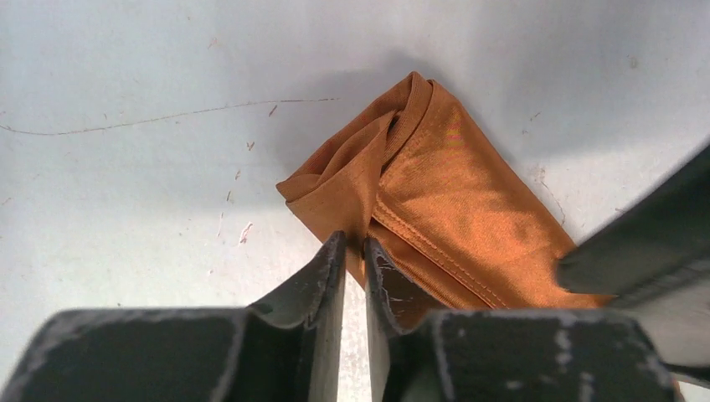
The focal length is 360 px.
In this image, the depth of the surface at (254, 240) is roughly 180 mm.
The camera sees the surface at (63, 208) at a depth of 166 mm.
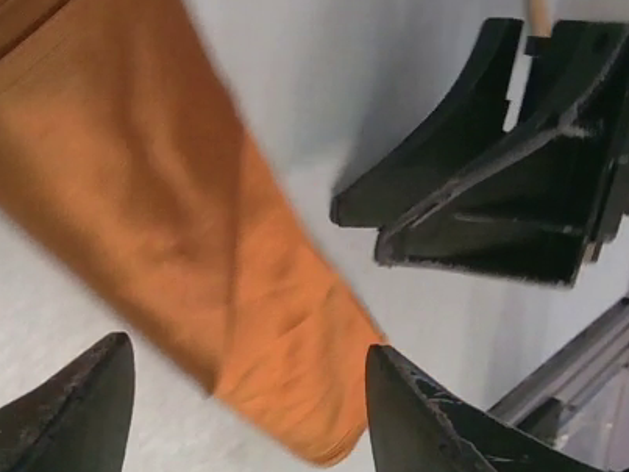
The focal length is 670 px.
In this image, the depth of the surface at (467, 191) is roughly 266 mm.
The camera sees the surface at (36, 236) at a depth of 196 mm.
